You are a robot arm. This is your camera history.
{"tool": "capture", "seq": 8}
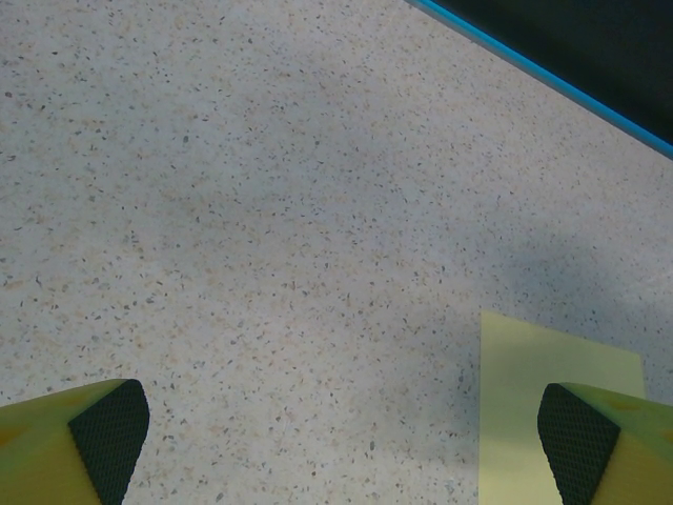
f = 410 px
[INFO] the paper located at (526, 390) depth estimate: 0.320 m
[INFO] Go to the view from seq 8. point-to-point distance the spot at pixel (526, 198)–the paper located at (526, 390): 0.178 m
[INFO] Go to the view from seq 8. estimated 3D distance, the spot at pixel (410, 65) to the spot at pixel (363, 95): 0.072 m
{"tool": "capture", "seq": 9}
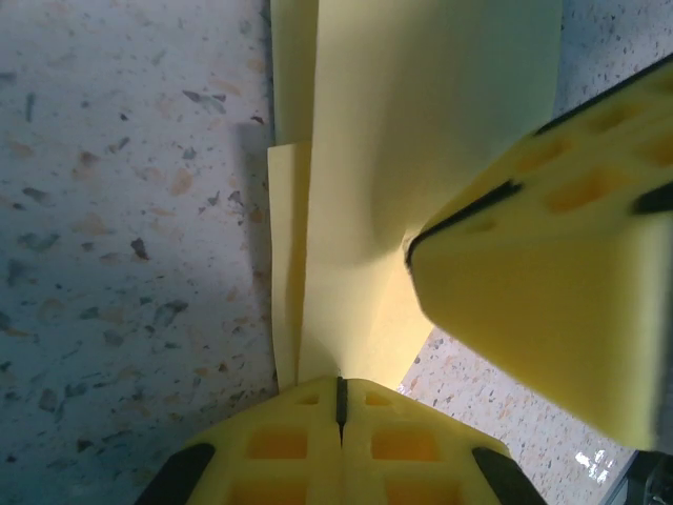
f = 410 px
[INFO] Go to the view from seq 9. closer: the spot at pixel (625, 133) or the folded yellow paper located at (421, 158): the spot at pixel (625, 133)
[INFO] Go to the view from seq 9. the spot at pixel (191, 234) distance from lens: 0.069 m
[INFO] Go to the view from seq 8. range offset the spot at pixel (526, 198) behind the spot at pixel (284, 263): 0.117 m
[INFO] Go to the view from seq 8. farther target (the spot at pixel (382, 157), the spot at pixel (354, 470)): the spot at pixel (382, 157)
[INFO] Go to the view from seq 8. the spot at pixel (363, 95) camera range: 0.347 m
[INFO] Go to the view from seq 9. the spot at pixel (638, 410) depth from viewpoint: 0.053 m
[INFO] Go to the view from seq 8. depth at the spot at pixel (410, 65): 0.383 m
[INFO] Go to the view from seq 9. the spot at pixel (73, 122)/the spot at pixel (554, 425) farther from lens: the spot at pixel (554, 425)
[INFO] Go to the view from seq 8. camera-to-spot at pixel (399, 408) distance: 0.273 m
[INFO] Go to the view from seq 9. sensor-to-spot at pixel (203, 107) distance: 0.066 m
